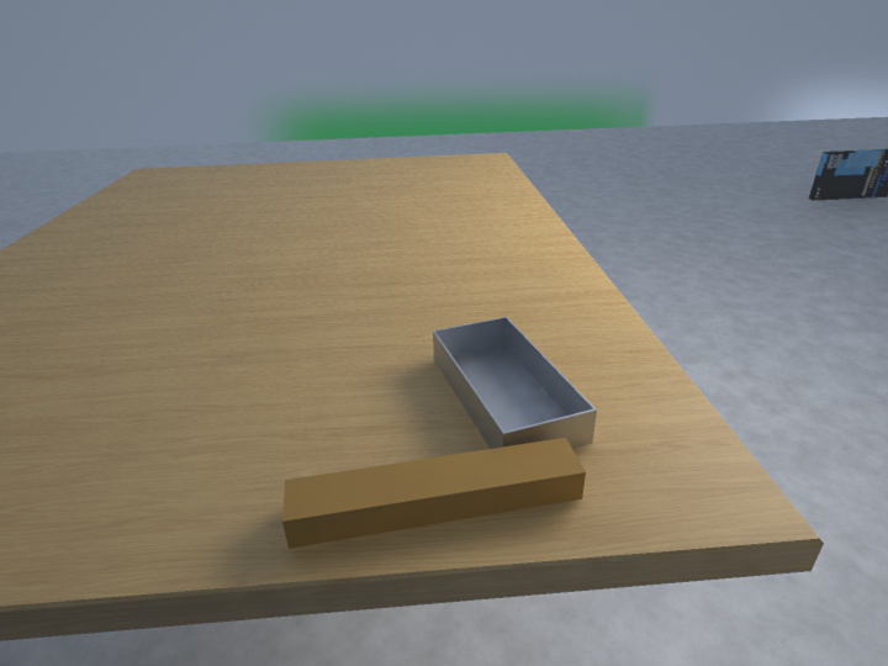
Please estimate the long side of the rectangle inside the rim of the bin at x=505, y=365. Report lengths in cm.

About 15.1 cm

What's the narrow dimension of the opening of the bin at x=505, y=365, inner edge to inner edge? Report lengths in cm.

About 7.1 cm

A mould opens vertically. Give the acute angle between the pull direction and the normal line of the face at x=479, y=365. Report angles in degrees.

About 0°

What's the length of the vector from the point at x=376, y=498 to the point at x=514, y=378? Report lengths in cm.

About 19.3 cm

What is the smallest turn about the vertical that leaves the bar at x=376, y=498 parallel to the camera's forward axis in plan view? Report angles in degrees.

About 80°

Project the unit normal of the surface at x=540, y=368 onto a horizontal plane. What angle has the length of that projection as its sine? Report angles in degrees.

About 90°

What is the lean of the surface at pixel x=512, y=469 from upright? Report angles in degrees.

About 90°

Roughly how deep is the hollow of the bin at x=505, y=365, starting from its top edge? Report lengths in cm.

About 3.0 cm

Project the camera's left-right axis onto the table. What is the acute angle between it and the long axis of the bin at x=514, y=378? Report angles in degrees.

About 71°

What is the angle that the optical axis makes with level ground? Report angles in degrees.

About 30°

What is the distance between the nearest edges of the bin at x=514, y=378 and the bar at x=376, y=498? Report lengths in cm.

About 0.5 cm

